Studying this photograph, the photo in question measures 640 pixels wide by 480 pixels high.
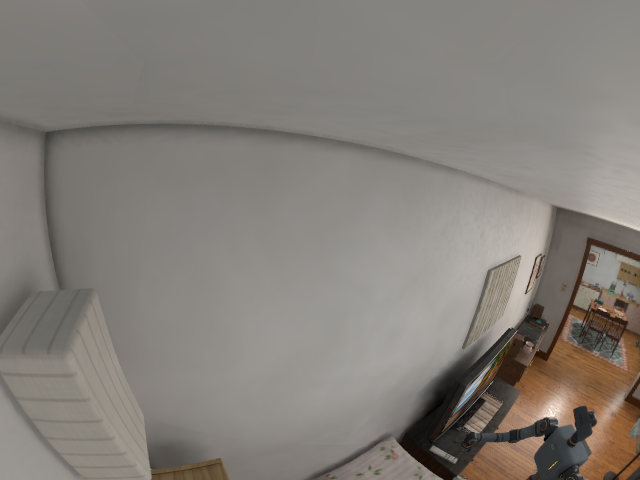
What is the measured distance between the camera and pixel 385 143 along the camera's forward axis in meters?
0.567

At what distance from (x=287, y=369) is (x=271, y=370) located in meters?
0.055

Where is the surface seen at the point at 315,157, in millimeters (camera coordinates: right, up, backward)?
(-10, 192, -589)

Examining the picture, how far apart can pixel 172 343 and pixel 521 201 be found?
219.6 cm

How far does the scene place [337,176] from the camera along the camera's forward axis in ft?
2.082

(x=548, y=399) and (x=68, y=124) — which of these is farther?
(x=548, y=399)

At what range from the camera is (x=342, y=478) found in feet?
3.295

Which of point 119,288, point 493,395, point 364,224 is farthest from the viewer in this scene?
point 493,395

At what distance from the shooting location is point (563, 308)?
287.7 centimetres

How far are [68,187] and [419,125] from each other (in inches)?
24.24

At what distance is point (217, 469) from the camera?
47.6cm

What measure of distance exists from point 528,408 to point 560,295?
1942 mm

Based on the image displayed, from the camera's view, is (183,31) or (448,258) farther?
(448,258)

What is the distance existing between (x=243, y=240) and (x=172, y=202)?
17.4cm

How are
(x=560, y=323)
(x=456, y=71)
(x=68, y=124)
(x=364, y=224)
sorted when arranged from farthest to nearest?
1. (x=560, y=323)
2. (x=364, y=224)
3. (x=68, y=124)
4. (x=456, y=71)

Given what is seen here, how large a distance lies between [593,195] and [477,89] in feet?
2.688

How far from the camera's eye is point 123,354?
44.7cm

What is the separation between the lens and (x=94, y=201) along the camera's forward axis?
1.179ft

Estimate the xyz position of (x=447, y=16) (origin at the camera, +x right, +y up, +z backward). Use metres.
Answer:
(0.059, 0.103, -0.079)

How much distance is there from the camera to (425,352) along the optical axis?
120.5cm

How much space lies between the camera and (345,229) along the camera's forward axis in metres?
0.692

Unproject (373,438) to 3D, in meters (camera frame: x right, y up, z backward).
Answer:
(0.331, -1.229, -1.268)

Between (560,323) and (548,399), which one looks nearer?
(548,399)
